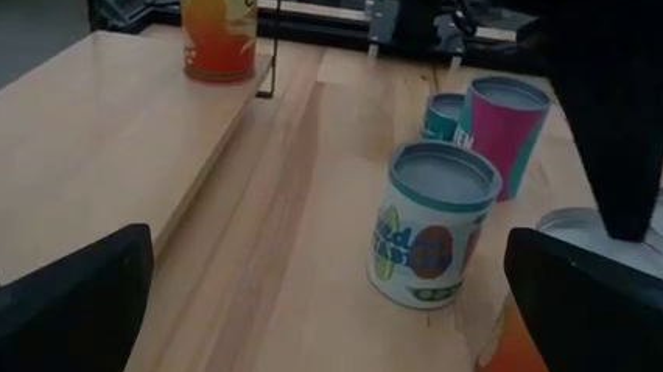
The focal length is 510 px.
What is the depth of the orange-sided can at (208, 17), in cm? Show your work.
Physical size: about 6.1 cm
Endpoints: (182, 17), (256, 17)
Size in pixels = 256 - 182 = 74 px
Distance from the camera = focal length * physical size / size in pixels = 510 * 6.1 / 74 = 42.0 cm
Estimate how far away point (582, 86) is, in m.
0.164
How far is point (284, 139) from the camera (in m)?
0.465
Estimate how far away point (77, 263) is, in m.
0.082
